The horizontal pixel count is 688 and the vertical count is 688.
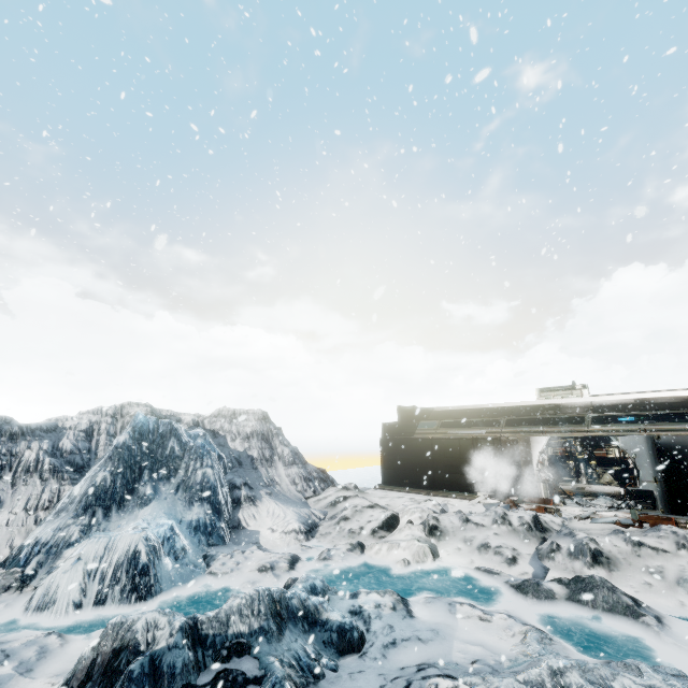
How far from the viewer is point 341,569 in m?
11.1

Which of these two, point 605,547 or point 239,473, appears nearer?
point 605,547

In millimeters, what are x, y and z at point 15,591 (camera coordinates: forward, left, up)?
(9328, 8905, -6719)

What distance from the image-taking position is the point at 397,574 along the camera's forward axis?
10641 mm

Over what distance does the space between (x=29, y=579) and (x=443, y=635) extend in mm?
11300

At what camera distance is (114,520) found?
1238cm

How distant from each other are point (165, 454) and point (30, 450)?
5378 millimetres

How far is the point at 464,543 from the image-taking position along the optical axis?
11797 millimetres

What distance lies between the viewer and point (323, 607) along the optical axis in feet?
23.8

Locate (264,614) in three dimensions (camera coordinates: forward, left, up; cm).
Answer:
(639, 147, -502)

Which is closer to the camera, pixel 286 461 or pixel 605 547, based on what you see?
pixel 605 547

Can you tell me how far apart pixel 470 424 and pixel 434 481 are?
7428mm

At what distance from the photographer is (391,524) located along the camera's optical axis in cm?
1362

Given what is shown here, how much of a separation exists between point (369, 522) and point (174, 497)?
7.97 m

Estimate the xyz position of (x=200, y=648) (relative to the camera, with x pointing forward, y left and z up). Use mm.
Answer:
(5691, 2374, -5042)

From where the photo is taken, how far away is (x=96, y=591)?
8.80 metres

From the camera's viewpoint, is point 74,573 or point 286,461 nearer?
point 74,573

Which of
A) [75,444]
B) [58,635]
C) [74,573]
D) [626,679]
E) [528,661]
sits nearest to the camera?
[626,679]

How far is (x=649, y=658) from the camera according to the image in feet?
22.1

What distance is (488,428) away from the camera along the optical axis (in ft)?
57.8

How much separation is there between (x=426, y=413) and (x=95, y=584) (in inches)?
712

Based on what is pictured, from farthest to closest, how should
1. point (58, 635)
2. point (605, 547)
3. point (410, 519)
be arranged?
1. point (410, 519)
2. point (605, 547)
3. point (58, 635)

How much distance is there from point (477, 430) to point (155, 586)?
1495 cm
